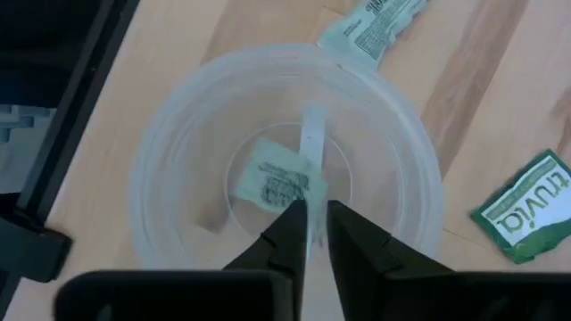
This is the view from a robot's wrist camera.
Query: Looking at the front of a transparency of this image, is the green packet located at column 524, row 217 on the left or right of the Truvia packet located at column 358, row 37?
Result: right
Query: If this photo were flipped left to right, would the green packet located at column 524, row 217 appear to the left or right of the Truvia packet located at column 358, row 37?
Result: left
